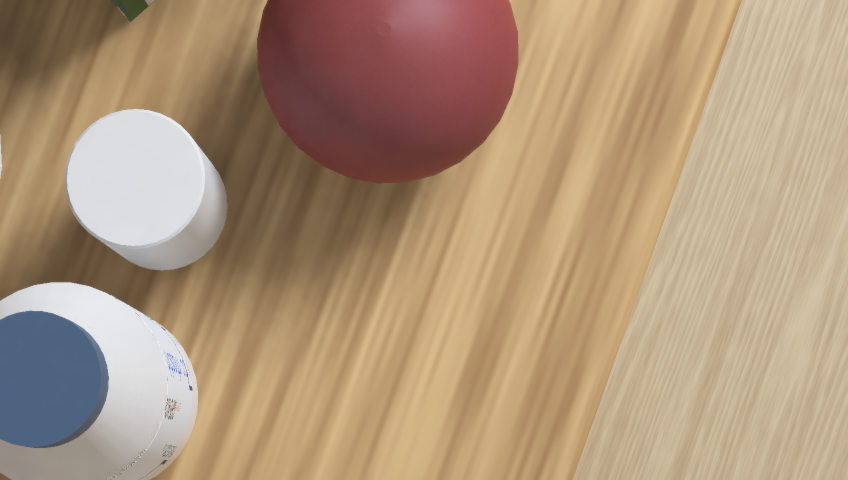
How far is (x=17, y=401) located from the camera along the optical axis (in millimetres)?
586

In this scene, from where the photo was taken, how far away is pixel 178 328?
70.8 centimetres

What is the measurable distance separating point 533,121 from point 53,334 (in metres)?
0.174

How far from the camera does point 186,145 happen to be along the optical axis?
65.0 cm

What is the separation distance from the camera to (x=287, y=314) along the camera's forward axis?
707 mm

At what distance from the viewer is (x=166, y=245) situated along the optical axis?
0.656 meters

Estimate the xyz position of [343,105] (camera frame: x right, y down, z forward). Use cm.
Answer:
(-2.0, -3.3, 65.2)

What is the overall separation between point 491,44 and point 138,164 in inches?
3.61

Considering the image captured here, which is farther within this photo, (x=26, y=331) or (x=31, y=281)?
(x=31, y=281)

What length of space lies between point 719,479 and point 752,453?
2.4 cm

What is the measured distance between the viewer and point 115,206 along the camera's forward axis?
2.129ft

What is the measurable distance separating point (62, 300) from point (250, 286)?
0.101m

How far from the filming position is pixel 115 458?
61.7 centimetres

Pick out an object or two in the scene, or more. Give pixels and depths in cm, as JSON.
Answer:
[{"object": "cylinder", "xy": [146, 189], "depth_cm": 64.9}, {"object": "bottle", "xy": [89, 387], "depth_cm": 58.6}]

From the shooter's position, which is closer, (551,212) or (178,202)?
(178,202)

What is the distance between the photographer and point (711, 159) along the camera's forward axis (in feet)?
5.019

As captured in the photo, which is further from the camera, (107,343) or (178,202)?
(178,202)

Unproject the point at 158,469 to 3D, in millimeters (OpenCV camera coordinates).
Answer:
(-69, 59, 692)
